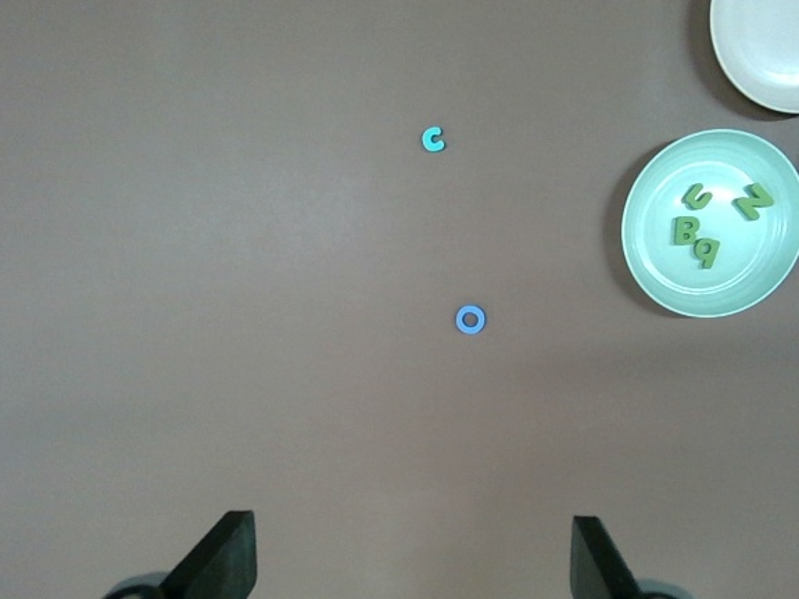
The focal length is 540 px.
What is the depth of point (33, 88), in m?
0.584
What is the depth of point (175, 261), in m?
0.616
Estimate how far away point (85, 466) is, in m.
0.667
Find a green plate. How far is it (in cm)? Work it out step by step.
Location: (716, 207)
Endpoints: (646, 292), (783, 154)
Size in pixels = √((783 - 646)² + (292 - 154)²) = 194 px
Actual size ≈ 19.8 cm
Distance from the camera = focal length · actual size / size in pixels = 540 · 19.8 / 194 = 55.1 cm
